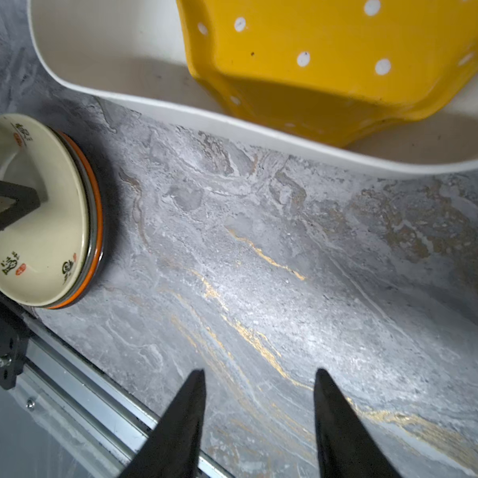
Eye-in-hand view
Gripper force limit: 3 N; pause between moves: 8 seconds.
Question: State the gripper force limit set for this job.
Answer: 3 N

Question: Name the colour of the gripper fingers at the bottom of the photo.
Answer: Black

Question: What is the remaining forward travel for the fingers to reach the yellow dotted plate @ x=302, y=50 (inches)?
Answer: The yellow dotted plate @ x=302, y=50 is 4.9 inches ahead.

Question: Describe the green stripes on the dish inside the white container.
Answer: It has white dots, not green stripes.

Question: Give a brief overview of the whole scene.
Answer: A gripper is above a grey marbled surface with gold-coloured veins. A white container holding a yellow dotted dish is at the top, and a stack of round dishes sits on the left. A metal rail runs along the lower left edge.

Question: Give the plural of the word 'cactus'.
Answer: Cacti or cactuses

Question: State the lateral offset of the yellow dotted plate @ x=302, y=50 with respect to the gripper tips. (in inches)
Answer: 1.1 inches right, more or less.

